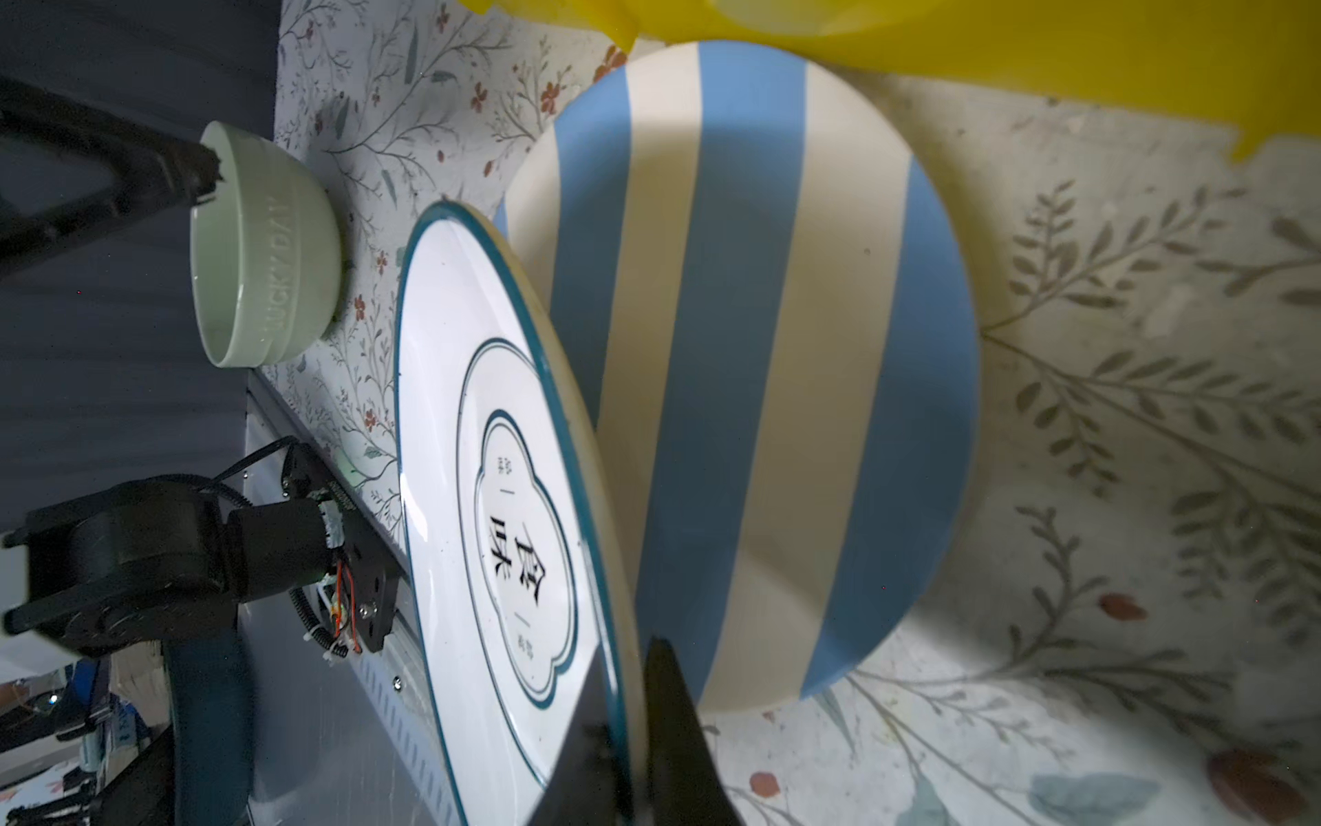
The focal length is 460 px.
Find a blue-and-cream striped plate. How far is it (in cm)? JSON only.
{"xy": [722, 221], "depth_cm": 14.4}
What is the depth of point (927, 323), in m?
0.11
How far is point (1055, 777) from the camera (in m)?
0.10
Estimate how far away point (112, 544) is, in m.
0.26
